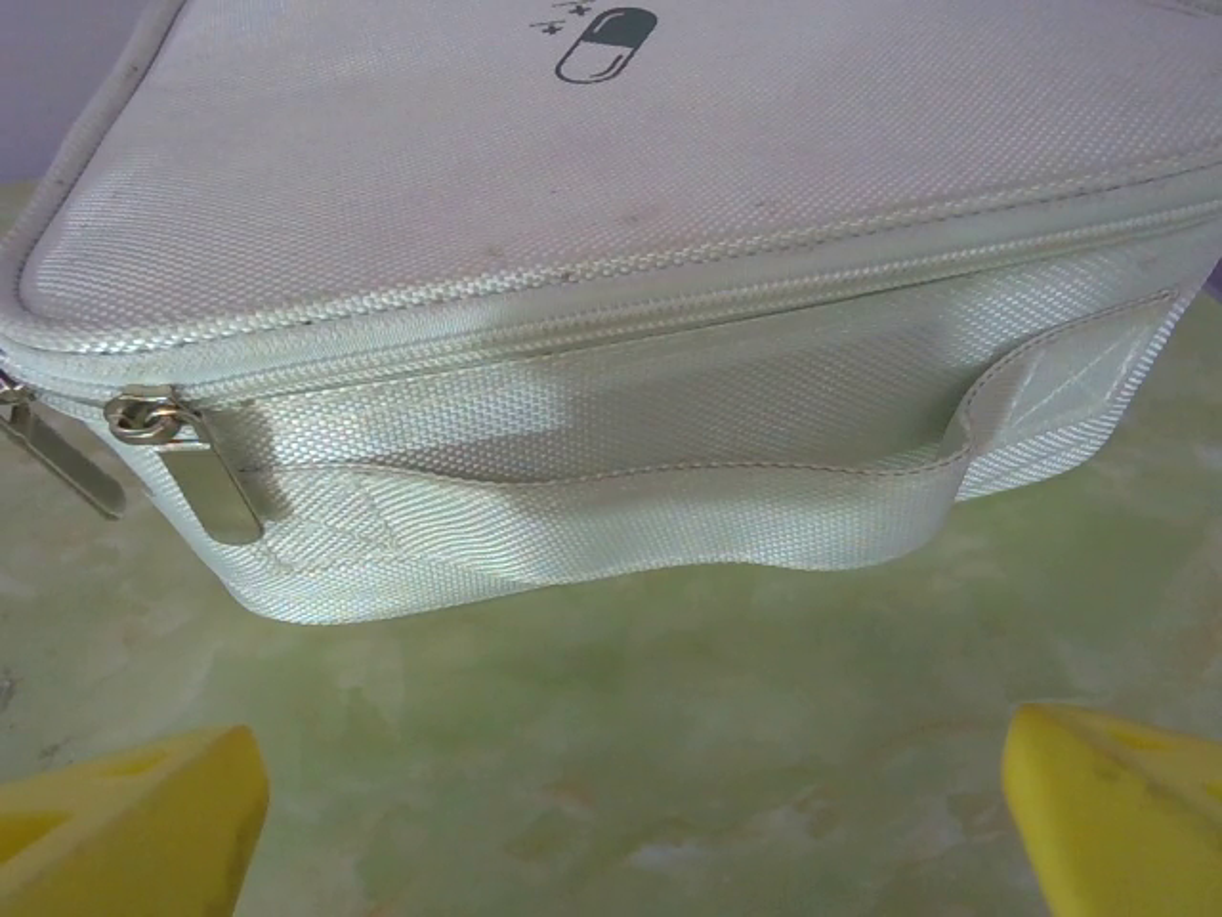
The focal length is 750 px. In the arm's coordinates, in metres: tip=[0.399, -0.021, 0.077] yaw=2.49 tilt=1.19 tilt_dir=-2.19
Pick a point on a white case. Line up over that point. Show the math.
White case: pixel (631, 172)
Going straight down, the gripper lands at: (658, 885)
Error right in the image ≈ 0.004 m
Error up in the image ≈ 0.094 m
Image right, in the arm's axes = (cos(yaw), sin(yaw)) = (cos(2.49), sin(2.49)) = (-0.795, 0.606)
Image up, in the arm's axes = (-sin(yaw), cos(yaw)) = (-0.606, -0.795)
Move = error right × image right + error up × image up = 0.004 × (-0.795, 0.606) + 0.094 × (-0.606, -0.795) = (-0.060, -0.072) m
New position = tip + move = (0.399, -0.021) + (-0.060, -0.072) = (0.339, -0.093) m
Length of the move = √((-0.060)² + (-0.072)²) = 0.094 m
Lined up before moving (within 0.02 m)? 0.094 ≥ 0.02, so no
